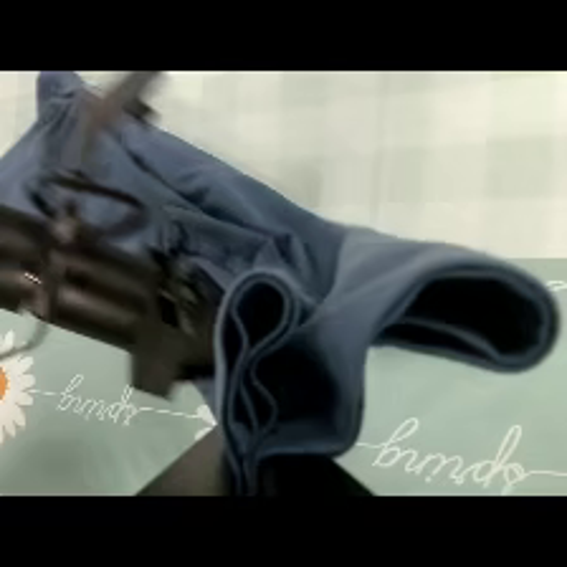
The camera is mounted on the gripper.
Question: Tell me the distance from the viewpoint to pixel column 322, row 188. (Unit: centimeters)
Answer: 44.9 cm

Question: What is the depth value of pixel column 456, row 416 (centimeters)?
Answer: 39.2 cm

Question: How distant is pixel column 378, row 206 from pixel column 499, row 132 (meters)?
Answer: 0.092 m

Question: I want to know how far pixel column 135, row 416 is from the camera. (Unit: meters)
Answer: 0.524 m

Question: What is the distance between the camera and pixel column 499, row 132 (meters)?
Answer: 0.389 m

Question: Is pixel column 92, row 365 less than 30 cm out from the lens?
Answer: no

